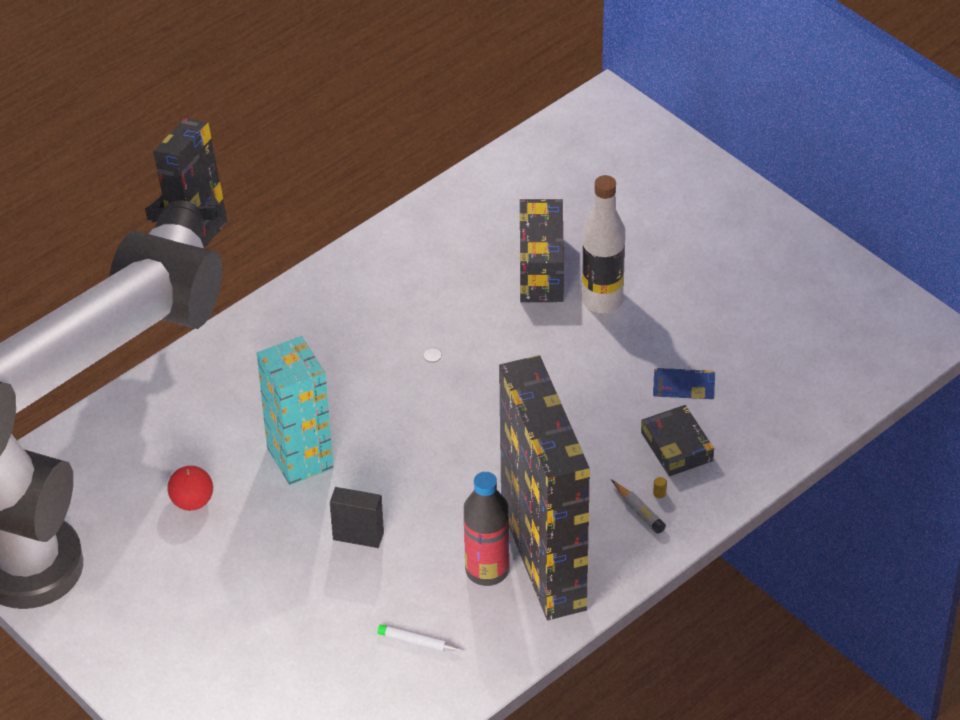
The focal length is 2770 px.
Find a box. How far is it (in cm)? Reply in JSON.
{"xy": [541, 250], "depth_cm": 396.9}
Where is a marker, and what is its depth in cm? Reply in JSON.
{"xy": [415, 638], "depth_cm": 358.9}
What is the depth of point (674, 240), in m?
4.094
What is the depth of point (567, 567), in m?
3.550
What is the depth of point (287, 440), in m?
3.717
